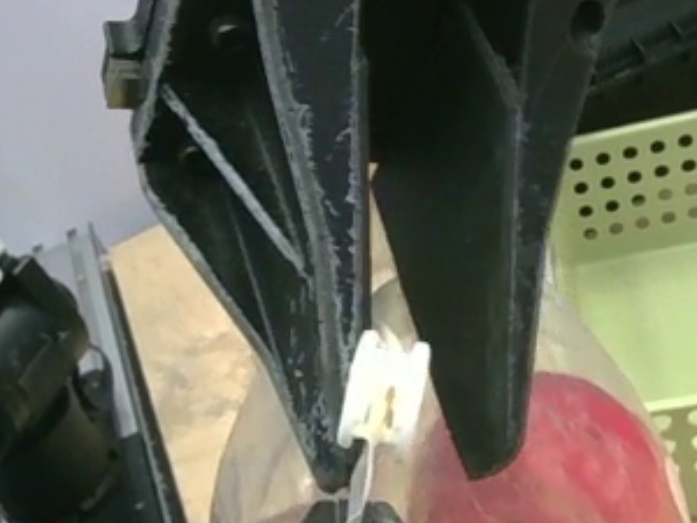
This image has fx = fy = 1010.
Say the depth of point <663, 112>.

22.7 inches

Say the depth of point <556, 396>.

8.5 inches

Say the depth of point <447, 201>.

7.2 inches

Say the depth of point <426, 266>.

7.5 inches

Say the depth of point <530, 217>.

6.7 inches

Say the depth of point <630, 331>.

21.3 inches

